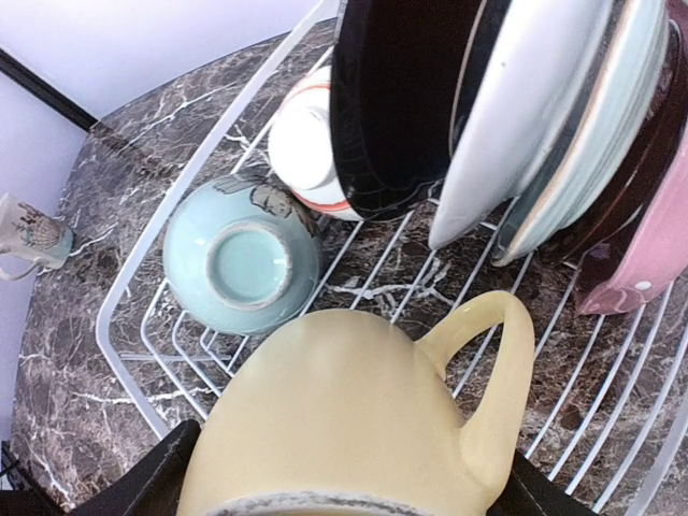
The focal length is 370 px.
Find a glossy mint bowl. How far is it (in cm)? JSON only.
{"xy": [240, 249], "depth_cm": 20.9}
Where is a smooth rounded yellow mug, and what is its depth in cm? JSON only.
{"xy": [338, 421], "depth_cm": 6.2}
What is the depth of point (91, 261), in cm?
46.0
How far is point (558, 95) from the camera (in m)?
0.092
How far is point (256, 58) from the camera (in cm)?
45.6
